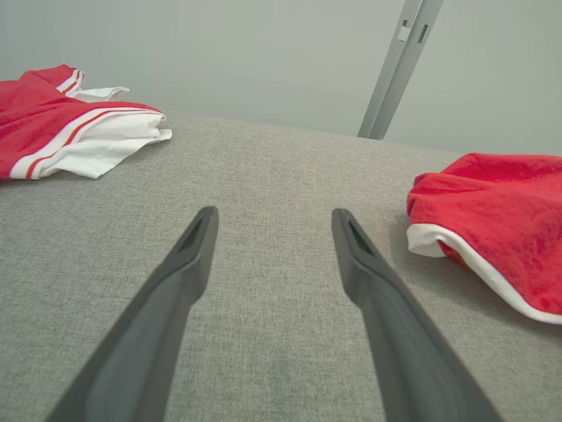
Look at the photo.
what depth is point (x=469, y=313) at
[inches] About 7.8 in.
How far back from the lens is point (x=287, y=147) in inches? About 13.1 in.
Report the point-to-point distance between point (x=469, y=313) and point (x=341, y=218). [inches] About 6.2 in.
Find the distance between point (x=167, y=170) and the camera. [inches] About 10.0 in.
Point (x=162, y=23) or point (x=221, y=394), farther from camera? Point (x=162, y=23).
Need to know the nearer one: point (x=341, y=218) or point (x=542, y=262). Point (x=341, y=218).
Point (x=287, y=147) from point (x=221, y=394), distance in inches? About 10.2 in.
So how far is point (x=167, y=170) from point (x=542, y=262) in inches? About 11.5 in.
